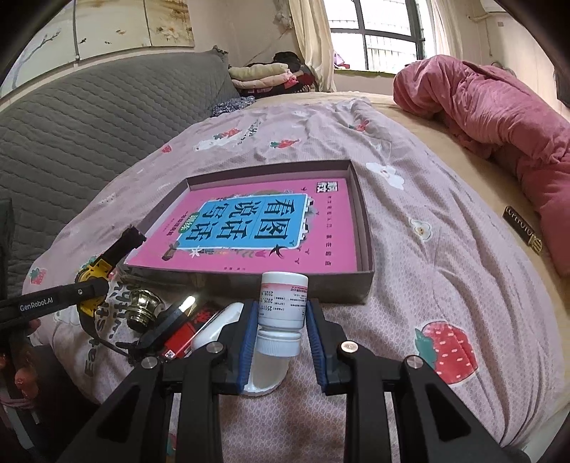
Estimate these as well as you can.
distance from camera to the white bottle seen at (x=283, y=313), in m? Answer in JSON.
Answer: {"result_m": 0.108}
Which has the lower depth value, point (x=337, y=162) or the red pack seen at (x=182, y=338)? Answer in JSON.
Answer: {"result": "red pack seen at (x=182, y=338)"}
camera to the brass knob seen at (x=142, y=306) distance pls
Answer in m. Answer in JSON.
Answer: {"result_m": 0.176}
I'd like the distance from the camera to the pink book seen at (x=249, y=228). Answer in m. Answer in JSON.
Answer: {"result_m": 0.262}
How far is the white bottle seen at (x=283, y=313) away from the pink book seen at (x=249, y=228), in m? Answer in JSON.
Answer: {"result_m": 0.170}
